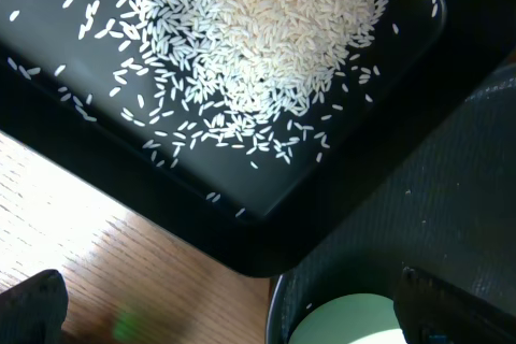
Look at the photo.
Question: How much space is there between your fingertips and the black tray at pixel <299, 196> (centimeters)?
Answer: About 12.5 centimeters.

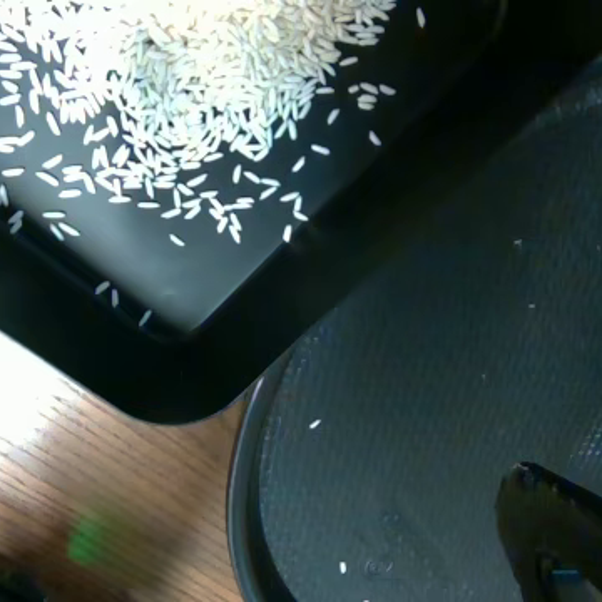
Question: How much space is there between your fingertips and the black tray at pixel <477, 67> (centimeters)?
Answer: About 15.8 centimeters.

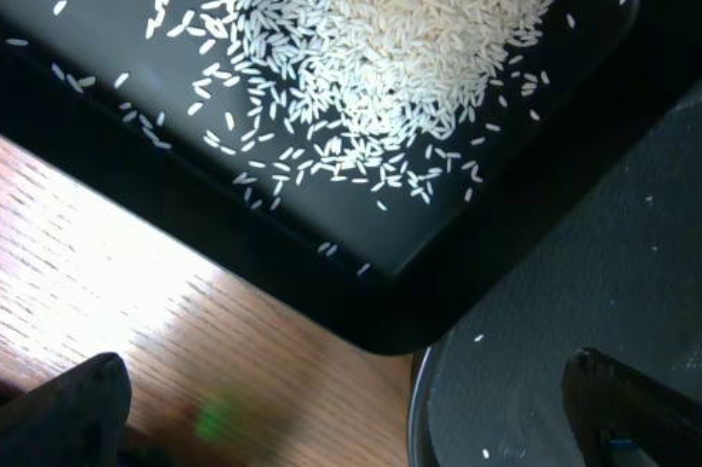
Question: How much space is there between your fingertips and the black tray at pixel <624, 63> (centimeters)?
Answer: About 17.2 centimeters.

